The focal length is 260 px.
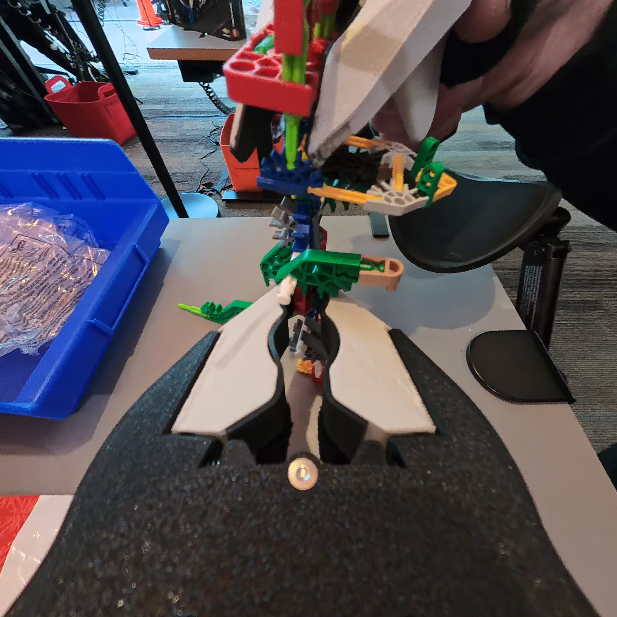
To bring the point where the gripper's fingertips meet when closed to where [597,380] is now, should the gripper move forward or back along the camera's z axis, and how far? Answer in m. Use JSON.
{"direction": "forward", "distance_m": 0.787}

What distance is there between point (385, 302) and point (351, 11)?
0.195 m

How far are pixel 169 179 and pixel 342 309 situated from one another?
4.529 ft

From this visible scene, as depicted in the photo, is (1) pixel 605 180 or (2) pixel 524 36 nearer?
(2) pixel 524 36

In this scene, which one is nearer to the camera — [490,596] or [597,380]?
[490,596]

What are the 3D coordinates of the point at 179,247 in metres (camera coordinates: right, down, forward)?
(-0.146, -0.070, 0.294)

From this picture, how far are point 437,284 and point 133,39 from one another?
5.128 metres

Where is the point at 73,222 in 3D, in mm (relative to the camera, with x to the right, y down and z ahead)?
(-230, -84, 254)

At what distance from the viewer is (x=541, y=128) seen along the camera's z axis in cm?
18.3

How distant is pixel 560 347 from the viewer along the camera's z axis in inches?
39.81

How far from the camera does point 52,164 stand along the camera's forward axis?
231 millimetres

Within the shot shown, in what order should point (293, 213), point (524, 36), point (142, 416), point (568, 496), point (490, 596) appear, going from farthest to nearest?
point (568, 496)
point (524, 36)
point (293, 213)
point (142, 416)
point (490, 596)

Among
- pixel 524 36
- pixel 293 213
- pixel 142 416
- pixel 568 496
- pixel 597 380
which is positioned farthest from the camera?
pixel 597 380

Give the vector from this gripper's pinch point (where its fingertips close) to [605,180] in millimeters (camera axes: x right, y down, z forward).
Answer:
(221, -80, 41)

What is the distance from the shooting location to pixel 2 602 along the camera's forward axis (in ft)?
0.454

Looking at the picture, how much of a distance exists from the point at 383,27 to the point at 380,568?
119mm

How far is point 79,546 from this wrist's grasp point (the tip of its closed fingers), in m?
0.127

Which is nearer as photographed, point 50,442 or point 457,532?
point 457,532

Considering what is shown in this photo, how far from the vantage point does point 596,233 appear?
1.367 metres

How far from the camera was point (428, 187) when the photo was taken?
3.53 inches

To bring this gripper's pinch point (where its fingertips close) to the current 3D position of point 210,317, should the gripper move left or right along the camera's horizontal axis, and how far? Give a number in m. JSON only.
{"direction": "left", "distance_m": 0.087}

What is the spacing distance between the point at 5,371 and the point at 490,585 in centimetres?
31.7

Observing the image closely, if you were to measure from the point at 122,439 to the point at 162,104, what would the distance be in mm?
3163

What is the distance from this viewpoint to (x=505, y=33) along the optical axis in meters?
0.099

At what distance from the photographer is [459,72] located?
11.3 centimetres

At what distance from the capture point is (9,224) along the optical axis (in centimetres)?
22.2

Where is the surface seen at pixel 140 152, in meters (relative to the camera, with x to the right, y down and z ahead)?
(-1.206, -1.120, 1.862)
